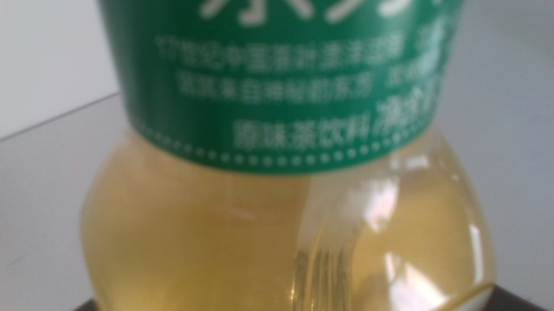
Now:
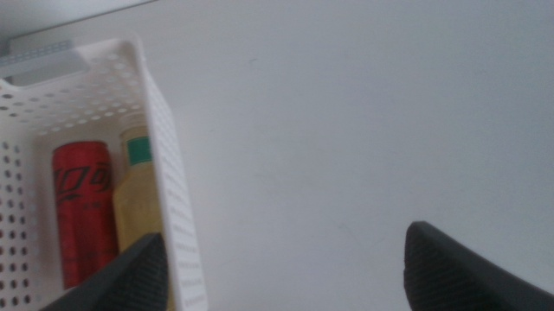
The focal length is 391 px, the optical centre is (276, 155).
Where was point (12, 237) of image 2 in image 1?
out of view
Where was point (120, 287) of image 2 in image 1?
on the gripper
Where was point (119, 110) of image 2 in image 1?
out of view
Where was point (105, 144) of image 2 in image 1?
out of view
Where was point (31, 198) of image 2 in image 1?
out of view
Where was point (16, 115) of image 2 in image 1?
out of view
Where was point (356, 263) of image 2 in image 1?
out of view
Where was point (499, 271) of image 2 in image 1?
on the gripper
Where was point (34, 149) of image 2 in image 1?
out of view
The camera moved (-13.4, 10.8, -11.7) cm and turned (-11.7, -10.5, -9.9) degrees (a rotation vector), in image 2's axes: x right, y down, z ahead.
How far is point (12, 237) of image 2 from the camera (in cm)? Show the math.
In image 1: out of view, so can't triangulate
Estimated depth ≈ 37.1 cm
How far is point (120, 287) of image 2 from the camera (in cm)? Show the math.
In image 1: it moves with the camera, so can't triangulate
Estimated depth ≈ 8.7 cm
